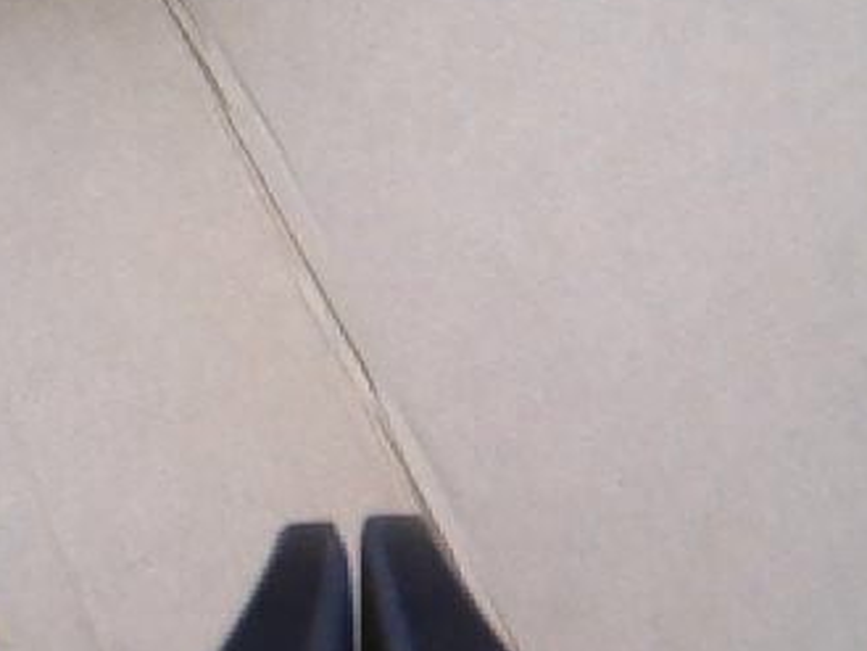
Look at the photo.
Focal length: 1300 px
Q1. Is the point at pixel (691, 235) to your left, gripper-wise? Answer in JSON.
A1. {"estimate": false}

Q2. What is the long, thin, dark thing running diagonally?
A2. A narrow line, like a seam or crease

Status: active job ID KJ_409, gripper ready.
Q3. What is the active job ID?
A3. The active job ID is KJ_409.

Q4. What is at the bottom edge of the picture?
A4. Two dark gripper fingers are at the bottom edge.

Q5. How much further along its pointing direction must the tool tip go to reach the level of the point at pixel (691, 235)? Answer in millimeters. Answer in JSON.
A5. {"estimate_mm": 190}

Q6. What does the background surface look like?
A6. A plain, pale beige-grey surface

